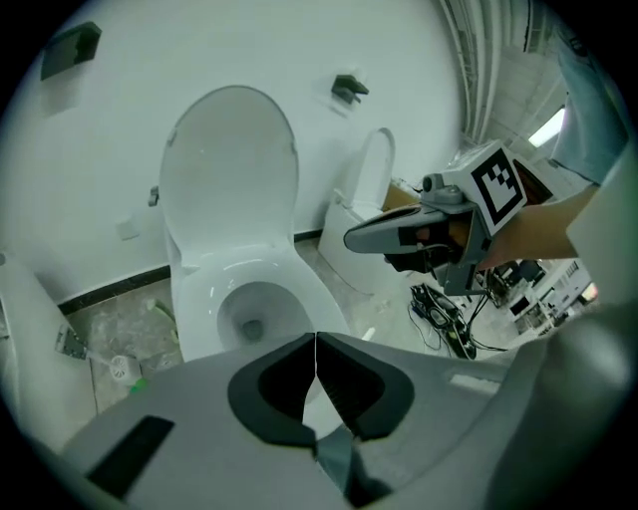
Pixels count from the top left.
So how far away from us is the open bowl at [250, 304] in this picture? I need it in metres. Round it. Somewhere near 0.46 m.
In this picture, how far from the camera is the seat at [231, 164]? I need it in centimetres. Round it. Maybe 30 cm.
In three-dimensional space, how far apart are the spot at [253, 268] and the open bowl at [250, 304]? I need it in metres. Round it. I get 0.14 m.
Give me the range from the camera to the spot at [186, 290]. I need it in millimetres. About 286 mm from the camera.
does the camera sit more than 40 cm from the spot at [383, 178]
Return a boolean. True
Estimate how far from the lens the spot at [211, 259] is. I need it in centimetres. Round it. Maybe 36 cm.
